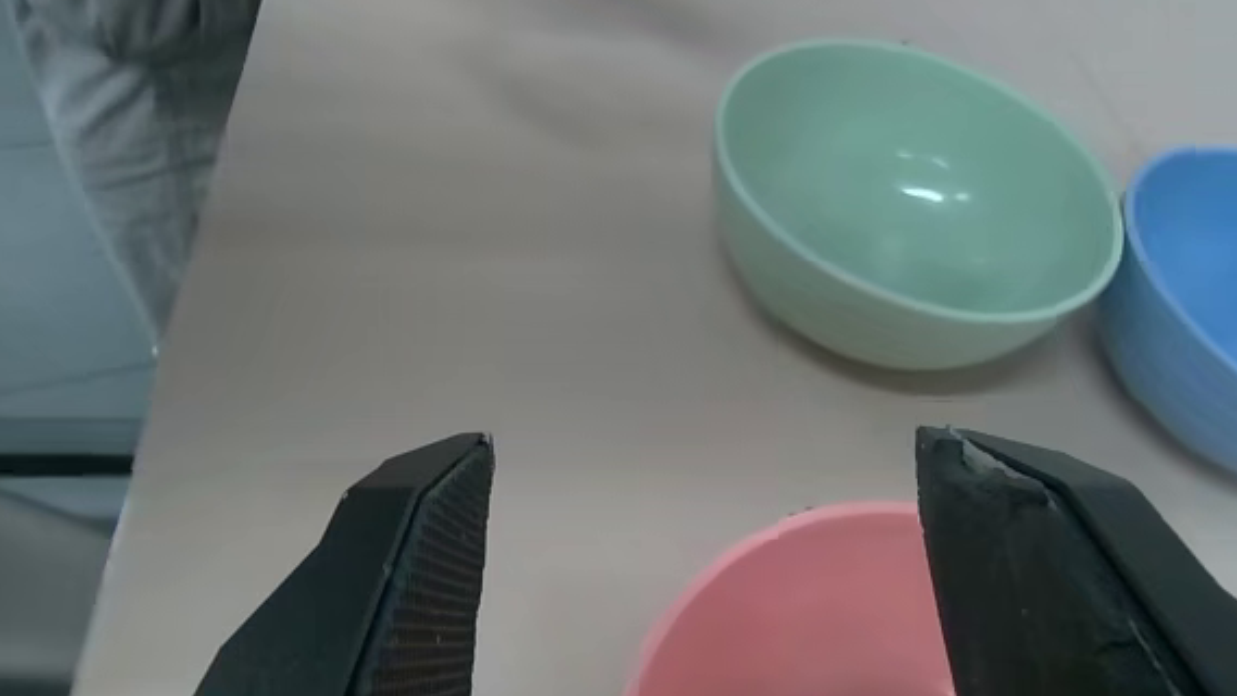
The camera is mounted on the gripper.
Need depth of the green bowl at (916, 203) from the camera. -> 32.6 cm
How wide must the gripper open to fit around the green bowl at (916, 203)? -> 12.8 cm
